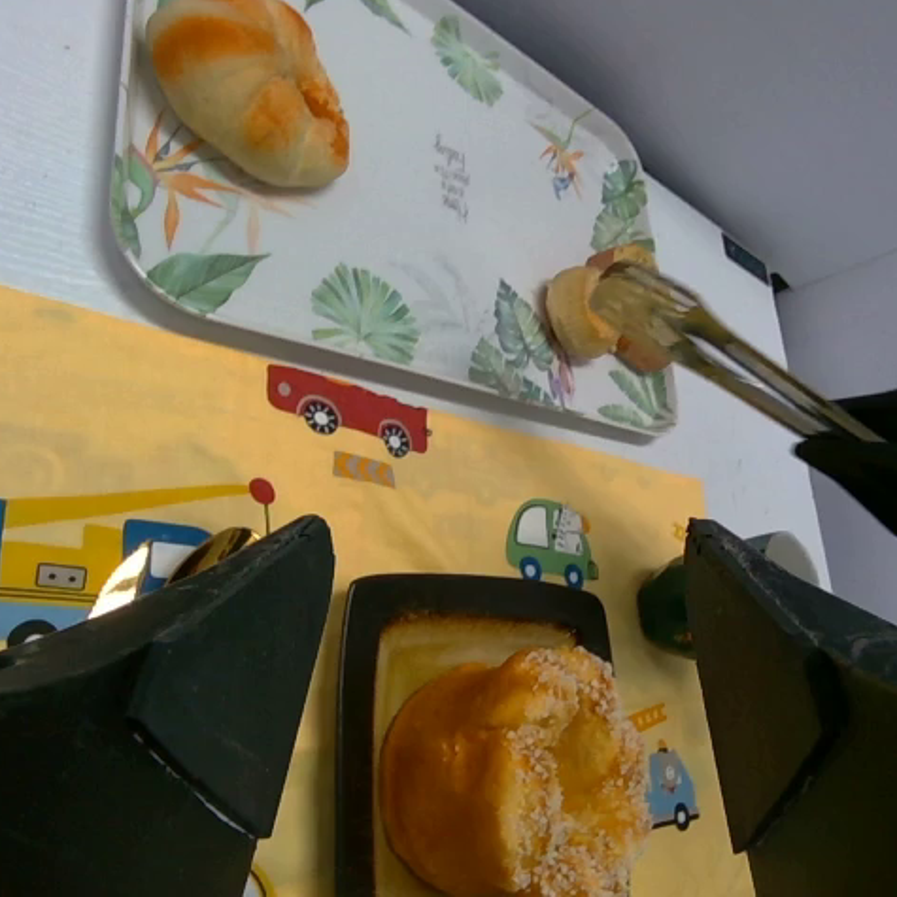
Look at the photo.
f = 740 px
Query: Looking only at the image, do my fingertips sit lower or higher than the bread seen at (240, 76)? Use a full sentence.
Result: The fingertips are lower in the image.
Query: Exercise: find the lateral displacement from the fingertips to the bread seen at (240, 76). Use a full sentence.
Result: The lateral move that lines the hand up with the bread seen at (240, 76) is 13.5cm left.
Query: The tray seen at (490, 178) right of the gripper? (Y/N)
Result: N
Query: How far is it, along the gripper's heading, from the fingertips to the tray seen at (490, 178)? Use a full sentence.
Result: The gripper's remaining advance to be level with the tray seen at (490, 178) is 41.6cm.
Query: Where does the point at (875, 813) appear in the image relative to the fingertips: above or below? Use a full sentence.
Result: The point at (875, 813) appears below the fingertips in the image.
